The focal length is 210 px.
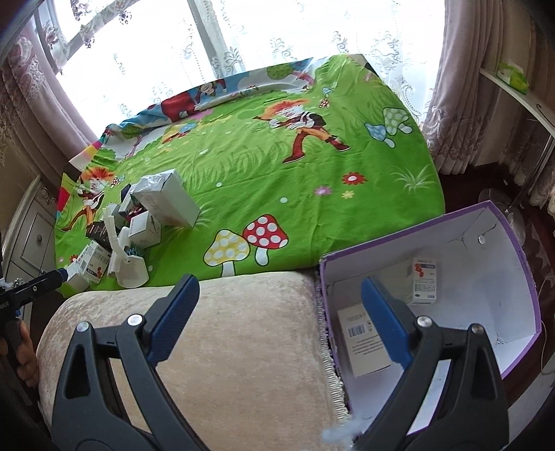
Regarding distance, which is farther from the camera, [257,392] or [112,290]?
[112,290]

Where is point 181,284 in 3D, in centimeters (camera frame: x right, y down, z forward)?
(-4.9, 3.4, 9.5)

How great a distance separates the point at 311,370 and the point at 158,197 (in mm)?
259

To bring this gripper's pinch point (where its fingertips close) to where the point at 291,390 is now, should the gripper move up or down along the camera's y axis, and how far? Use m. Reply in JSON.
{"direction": "down", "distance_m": 0.083}

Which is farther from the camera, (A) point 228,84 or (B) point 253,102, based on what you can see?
(A) point 228,84

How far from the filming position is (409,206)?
248 millimetres

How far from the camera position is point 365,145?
12.64 inches

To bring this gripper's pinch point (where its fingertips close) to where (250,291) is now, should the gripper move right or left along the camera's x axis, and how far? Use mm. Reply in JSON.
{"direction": "left", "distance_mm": 29}

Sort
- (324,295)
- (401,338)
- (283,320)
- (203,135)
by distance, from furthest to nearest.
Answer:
(203,135)
(324,295)
(283,320)
(401,338)

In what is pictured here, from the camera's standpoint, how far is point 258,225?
285 mm

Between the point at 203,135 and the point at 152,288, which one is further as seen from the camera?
the point at 203,135

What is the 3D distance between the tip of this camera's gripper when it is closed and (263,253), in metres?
0.131

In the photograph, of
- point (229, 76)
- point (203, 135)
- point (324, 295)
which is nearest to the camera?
point (324, 295)

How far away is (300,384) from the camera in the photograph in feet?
0.381

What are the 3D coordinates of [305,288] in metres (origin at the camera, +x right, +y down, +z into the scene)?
(0.027, 0.079, 0.223)

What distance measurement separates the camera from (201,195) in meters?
0.342

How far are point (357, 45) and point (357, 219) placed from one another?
2.329 ft

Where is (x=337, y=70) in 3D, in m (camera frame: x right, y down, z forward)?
(0.135, -0.348, 0.414)

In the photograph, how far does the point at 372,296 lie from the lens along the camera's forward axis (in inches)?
3.71

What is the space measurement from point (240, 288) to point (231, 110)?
0.501 m

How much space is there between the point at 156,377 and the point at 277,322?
0.132 metres

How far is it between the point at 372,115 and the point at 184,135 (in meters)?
0.462

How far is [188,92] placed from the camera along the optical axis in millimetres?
586

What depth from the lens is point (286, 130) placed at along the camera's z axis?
407 millimetres

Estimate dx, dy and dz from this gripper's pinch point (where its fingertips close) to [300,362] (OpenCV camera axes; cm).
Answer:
(1.4, 7.5, 0.6)

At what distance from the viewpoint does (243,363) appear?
0.122 metres

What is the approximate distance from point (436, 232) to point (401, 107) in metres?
0.214
